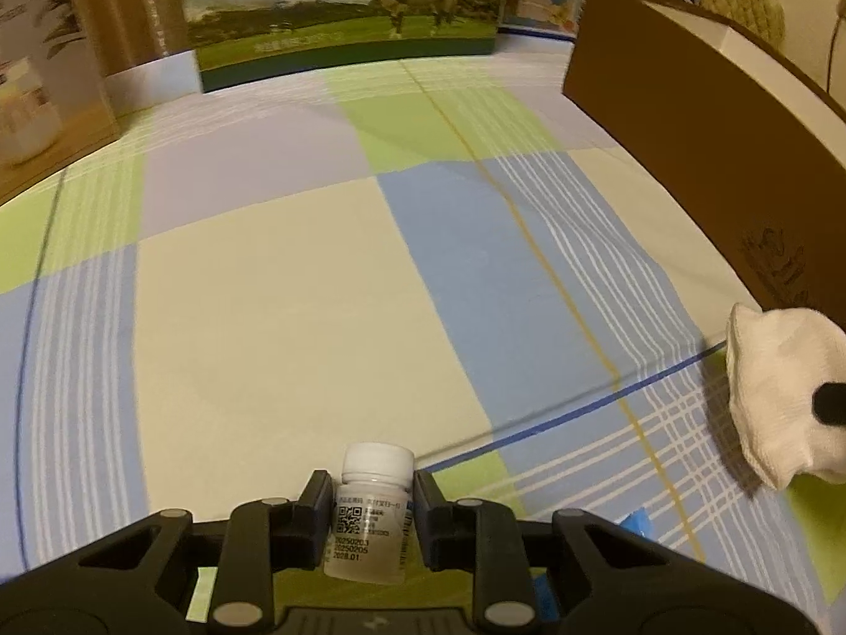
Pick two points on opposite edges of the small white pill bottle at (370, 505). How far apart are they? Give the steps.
Real size ≈ 4.4 cm
Opposite edges: (362, 582), (377, 442)
Size in pixels = sqrt((377 - 362)^2 + (582 - 442)^2) = 141 px
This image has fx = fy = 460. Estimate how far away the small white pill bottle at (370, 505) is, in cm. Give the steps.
Distance = focal length * real size / size in pixels = 460 * 4.4 / 141 = 14.4 cm
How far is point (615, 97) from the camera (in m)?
0.28
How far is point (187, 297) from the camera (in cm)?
21.8
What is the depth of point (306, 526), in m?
0.11
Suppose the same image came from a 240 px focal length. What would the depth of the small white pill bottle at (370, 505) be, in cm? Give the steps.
Distance = focal length * real size / size in pixels = 240 * 4.4 / 141 = 7.5 cm
